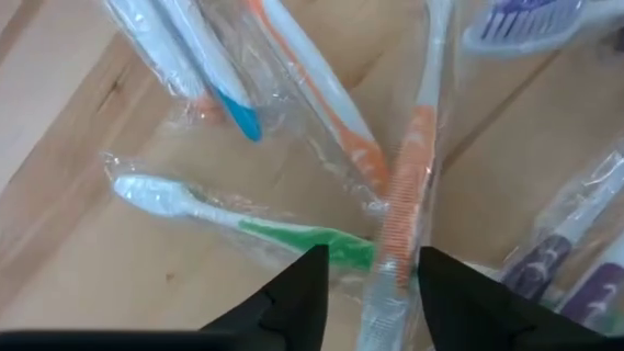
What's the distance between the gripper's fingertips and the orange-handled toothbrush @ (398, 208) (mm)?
17mm

